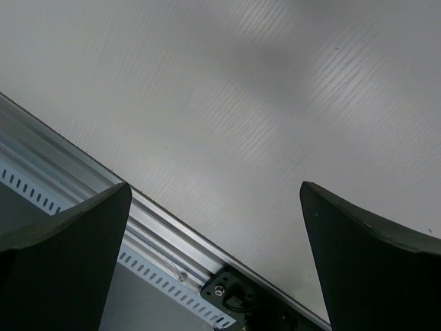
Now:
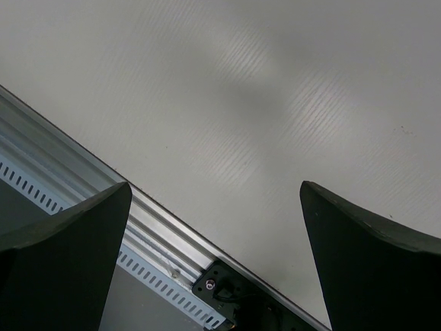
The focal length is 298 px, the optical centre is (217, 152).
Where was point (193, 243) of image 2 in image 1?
[200, 248]
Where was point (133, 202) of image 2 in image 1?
[134, 204]
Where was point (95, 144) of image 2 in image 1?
[88, 143]
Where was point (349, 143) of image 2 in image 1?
[383, 146]
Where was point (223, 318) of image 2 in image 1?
[234, 320]
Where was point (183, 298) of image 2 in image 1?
[192, 300]
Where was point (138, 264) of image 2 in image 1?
[143, 265]
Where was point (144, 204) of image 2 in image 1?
[145, 206]
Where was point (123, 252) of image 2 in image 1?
[126, 253]
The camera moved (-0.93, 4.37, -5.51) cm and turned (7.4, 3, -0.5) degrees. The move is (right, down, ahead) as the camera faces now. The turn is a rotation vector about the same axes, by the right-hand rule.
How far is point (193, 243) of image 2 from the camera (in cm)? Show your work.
Same point in image 1: (200, 248)
Lens distortion: small
Without the rotation = (200, 248) rotated by (-7.4, -3, 0.5) degrees = (182, 293)
Shift in y = 293 - 243 = 50 px
Pixels from centre = 293 - 152 = 141 px
Depth = (focal length × move down - pixels from centre × move ahead) / shift = (298 × 4.37 - 141 × (-5.51)) / 50 = (1302.26 - (-776.91)) / 50 = 2079.17 / 50 = 41.6 cm
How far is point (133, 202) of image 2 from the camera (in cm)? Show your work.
Same point in image 1: (134, 204)
Lens distortion: small
Without the rotation = (134, 204) rotated by (-7.4, -3, 0.5) degrees = (113, 245)
Shift in y = 245 - 202 = 43 px
Pixels from centre = 245 - 152 = 93 px
Depth = (focal length × move down - pixels from centre × move ahead) / shift = (298 × 4.37 - 93 × (-5.51)) / 43 = (1302.26 - (-512.43)) / 43 = 1814.69 / 43 = 42.2 cm
